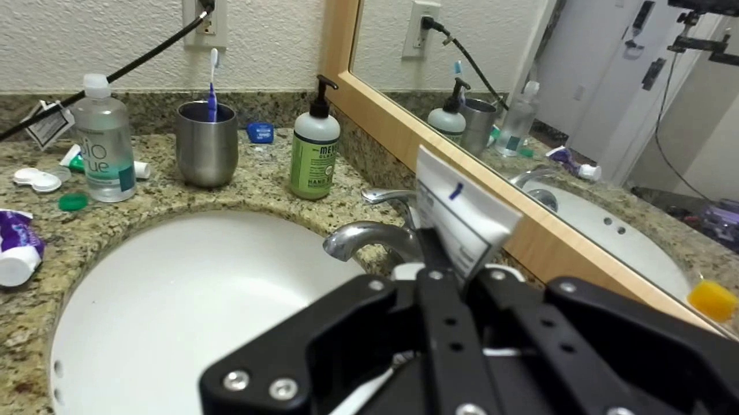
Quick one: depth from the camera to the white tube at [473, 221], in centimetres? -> It's 13.6 centimetres away.
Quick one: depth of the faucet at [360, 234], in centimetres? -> It's 48.0 centimetres away.
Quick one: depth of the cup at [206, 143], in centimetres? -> It's 58.8 centimetres away.
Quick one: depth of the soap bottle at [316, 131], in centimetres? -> It's 60.2 centimetres away.
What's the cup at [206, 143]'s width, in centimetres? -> Something like 8.4 centimetres.
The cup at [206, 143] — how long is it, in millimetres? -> About 125 millimetres.
